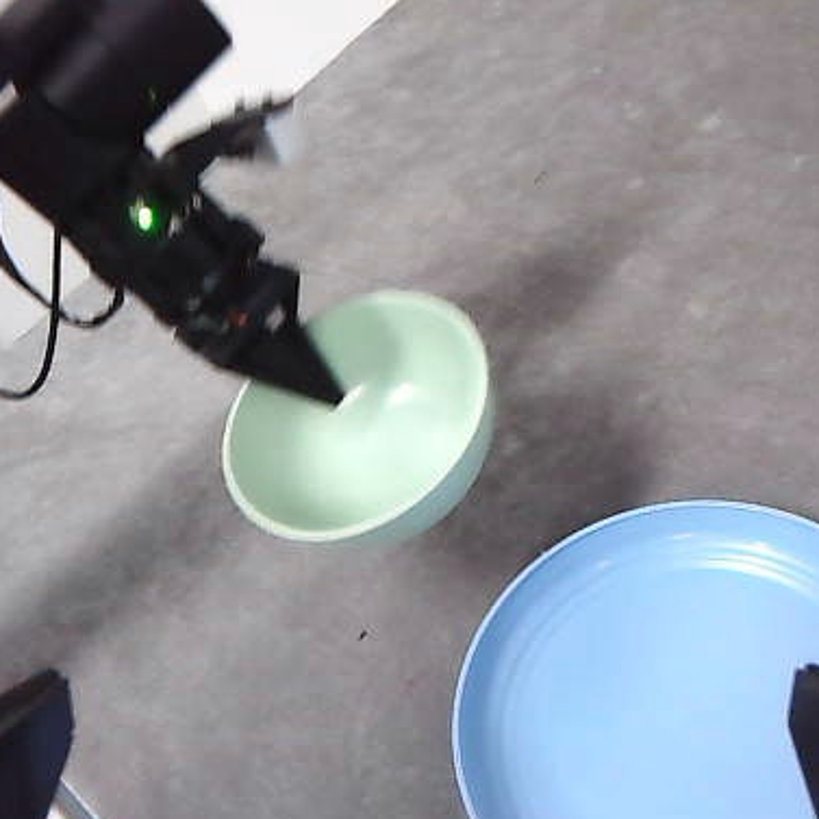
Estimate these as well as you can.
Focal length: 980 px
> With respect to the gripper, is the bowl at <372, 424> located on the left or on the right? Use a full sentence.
To reach the bowl at <372, 424>, the hand has to go left.
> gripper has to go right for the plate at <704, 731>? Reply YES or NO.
YES
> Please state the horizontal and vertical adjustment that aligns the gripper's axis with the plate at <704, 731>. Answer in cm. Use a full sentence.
The sideways and vertical offset from the gripper's axis to the plate at <704, 731> is 11 cm to the right and 18 cm down.
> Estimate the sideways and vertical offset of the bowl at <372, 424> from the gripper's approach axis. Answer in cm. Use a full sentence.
In the tool frame, pointing the fingers straight at the bowl at <372, 424> calls for a shift of 3 cm to the left and 9 cm down.
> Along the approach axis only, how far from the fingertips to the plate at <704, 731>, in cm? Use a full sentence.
The gripper's remaining advance to be level with the plate at <704, 731> is 24 cm.
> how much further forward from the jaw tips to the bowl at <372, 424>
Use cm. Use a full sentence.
Along the tool axis, the bowl at <372, 424> sits beyond the tool tip by 37 cm.
